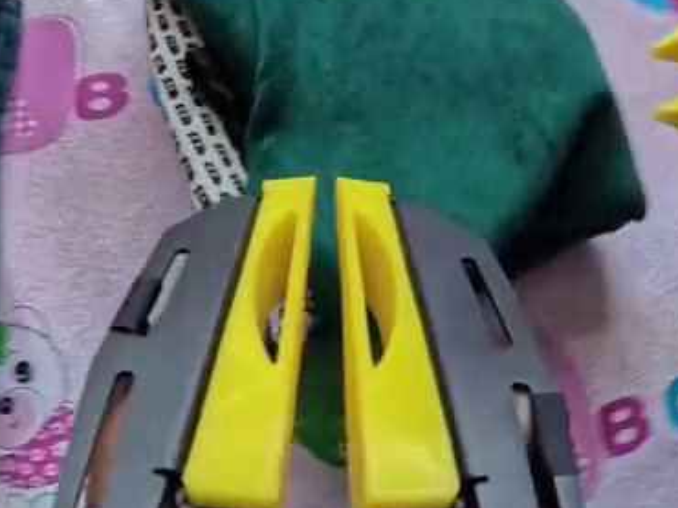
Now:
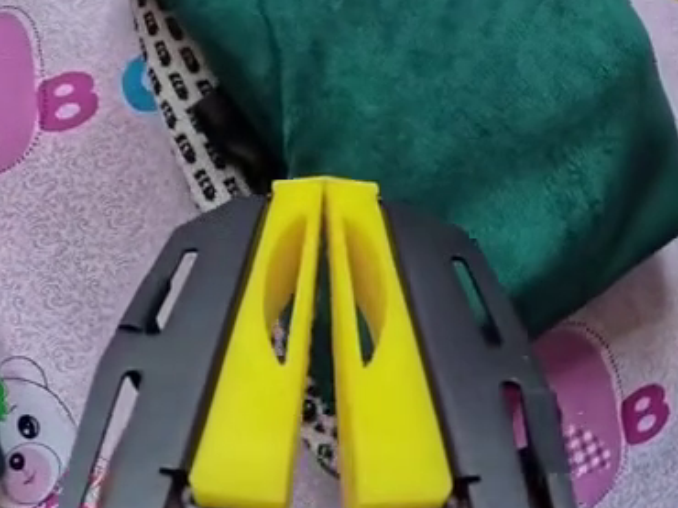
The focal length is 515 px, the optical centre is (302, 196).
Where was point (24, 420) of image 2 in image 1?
[20, 366]
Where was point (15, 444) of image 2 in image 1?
[7, 389]
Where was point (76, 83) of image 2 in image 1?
[110, 82]
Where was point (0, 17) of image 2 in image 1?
[53, 23]
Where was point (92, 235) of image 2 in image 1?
[109, 208]
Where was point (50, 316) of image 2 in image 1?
[59, 275]
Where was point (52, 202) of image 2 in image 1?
[77, 177]
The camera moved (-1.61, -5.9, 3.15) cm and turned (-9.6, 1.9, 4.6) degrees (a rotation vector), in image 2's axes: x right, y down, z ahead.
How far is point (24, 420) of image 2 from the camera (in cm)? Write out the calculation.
Same point in image 1: (20, 366)
Lens distortion: too large to triangulate
Depth ≈ 26.4 cm
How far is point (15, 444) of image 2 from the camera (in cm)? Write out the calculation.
Same point in image 1: (7, 389)
Lens distortion: too large to triangulate
Depth ≈ 26.1 cm
